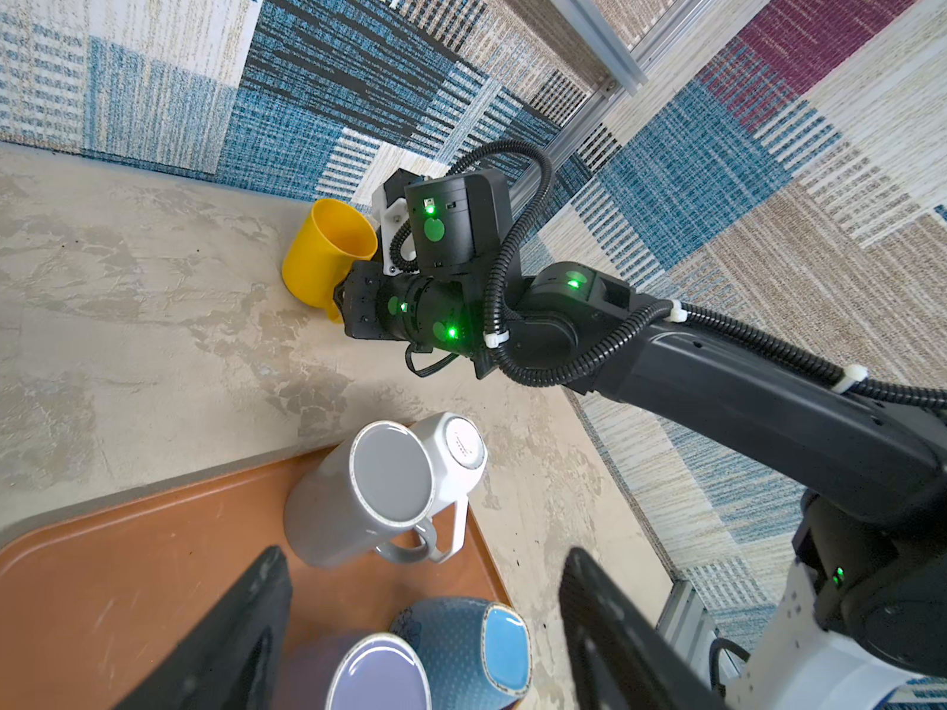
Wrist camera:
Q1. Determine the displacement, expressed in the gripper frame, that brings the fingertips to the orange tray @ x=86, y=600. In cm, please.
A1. Move 21.1 cm left, 15.8 cm down and 9.5 cm forward.

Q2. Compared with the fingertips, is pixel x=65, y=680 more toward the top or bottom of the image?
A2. Pixel x=65, y=680 is nearer the bottom of the image than the fingertips.

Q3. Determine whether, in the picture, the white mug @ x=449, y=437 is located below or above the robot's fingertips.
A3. The white mug @ x=449, y=437 appears above the robot's fingertips in the picture.

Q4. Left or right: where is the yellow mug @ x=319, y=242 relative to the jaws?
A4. My answer: left.

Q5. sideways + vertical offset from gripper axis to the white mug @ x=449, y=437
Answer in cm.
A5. In the tool frame, pointing the fingers straight at the white mug @ x=449, y=437 calls for a shift of 2.1 cm right and 13.7 cm down.

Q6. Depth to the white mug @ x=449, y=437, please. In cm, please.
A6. I'd estimate 34.7 cm.

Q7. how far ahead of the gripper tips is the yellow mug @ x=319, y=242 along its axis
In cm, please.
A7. 35.3 cm in the pointing direction.

